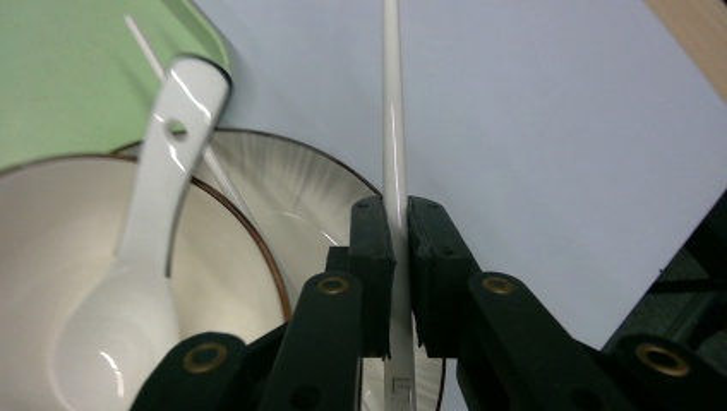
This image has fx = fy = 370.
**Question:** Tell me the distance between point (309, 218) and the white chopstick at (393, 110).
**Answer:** Approximately 9.1 centimetres.

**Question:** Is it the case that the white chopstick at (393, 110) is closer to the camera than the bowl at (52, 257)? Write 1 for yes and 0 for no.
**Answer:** 1

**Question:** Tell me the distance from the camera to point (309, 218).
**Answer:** Approximately 16.8 centimetres.

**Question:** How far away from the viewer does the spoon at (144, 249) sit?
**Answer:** Approximately 11.5 centimetres.

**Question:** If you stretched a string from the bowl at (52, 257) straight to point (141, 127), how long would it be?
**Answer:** Approximately 7.3 centimetres.

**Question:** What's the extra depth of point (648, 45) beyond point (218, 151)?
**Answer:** Approximately 8.3 centimetres.

